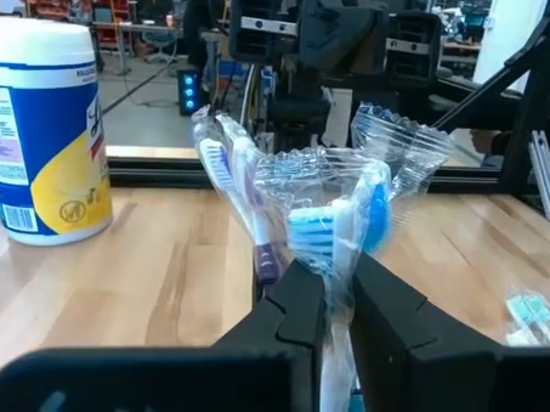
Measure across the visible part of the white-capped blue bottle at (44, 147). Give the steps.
Real size ~ 21.5 cm
Edge pixels: (19, 18), (63, 244)
Size in the image = sqrt((63 - 19)**2 + (244 - 18)**2) = 230 px
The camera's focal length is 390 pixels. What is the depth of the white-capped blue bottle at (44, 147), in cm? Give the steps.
Distance from the camera = focal length * real size / size in the image = 390 * 21.5 / 230 = 36.5 cm
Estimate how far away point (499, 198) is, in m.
0.62
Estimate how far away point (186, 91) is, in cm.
355.8
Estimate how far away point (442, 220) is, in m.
0.54
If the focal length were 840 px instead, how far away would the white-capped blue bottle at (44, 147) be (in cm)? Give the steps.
Distance from the camera = focal length * real size / size in the image = 840 * 21.5 / 230 = 78.5 cm
